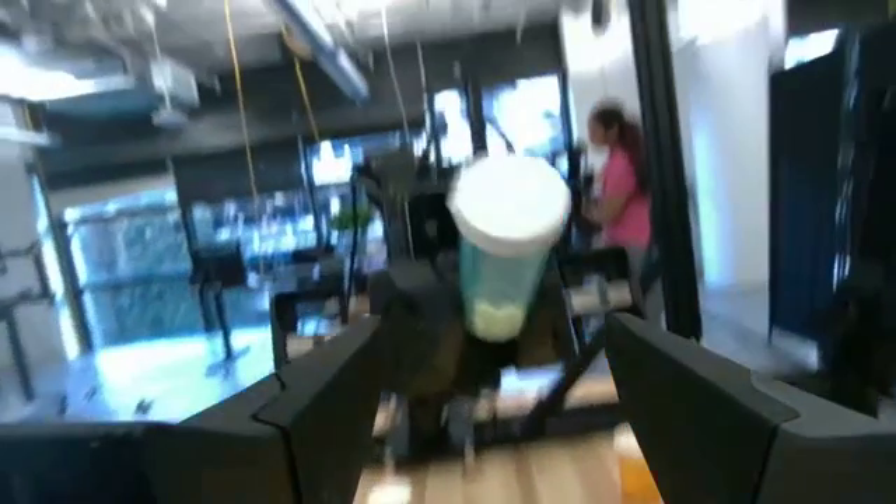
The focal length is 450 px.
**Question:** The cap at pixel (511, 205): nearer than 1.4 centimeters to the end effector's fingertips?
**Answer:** no

